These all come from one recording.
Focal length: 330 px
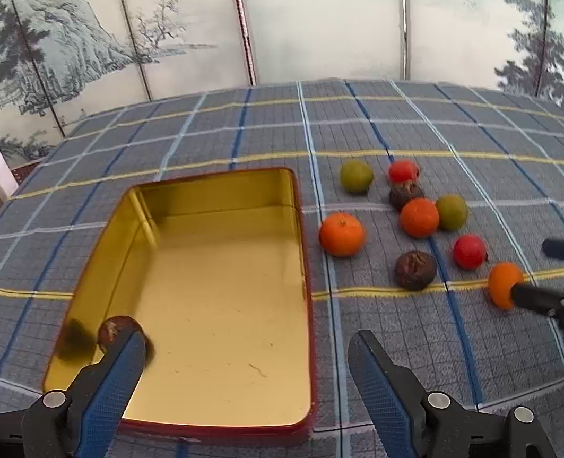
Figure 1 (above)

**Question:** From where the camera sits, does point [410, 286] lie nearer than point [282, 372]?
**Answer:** no

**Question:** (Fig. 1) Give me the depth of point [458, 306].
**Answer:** 23.4 cm

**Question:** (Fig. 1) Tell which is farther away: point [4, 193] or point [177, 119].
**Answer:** point [4, 193]

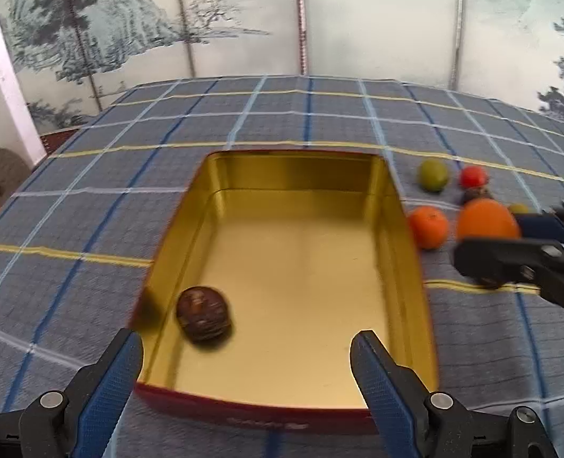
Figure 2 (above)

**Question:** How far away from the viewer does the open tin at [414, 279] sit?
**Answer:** 20.3 cm

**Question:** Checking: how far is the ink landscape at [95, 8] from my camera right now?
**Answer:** 94.0 cm

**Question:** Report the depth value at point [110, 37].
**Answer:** 104.2 cm

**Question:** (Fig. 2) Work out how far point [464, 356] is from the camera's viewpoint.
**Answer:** 19.7 cm

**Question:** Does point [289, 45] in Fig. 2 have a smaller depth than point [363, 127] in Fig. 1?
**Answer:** no

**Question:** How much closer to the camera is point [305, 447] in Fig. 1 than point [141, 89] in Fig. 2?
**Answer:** 51.3 cm

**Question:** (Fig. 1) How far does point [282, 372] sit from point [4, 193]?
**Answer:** 199.9 cm

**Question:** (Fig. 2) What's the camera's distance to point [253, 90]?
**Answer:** 59.5 cm

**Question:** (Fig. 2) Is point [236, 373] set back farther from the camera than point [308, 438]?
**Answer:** yes

